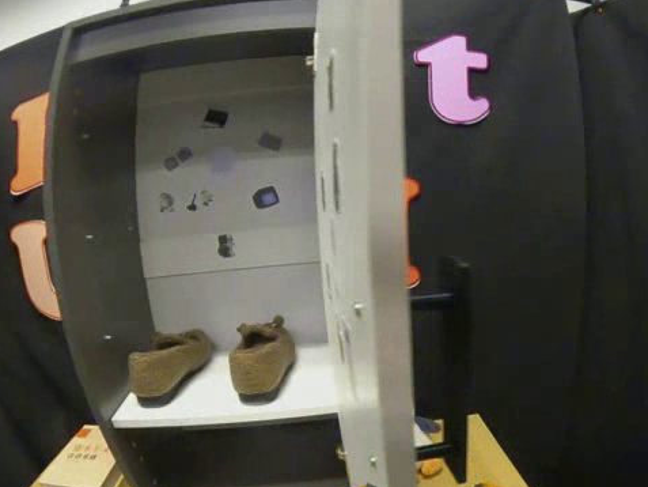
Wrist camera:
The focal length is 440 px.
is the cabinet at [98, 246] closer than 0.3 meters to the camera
No.
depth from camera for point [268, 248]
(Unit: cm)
81.6 centimeters.
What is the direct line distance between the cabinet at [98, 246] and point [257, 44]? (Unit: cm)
43.5 centimeters.
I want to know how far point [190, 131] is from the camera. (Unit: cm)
79.8 centimeters.
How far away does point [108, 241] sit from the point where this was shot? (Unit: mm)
650 millimeters.
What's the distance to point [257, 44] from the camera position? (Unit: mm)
673 millimeters.
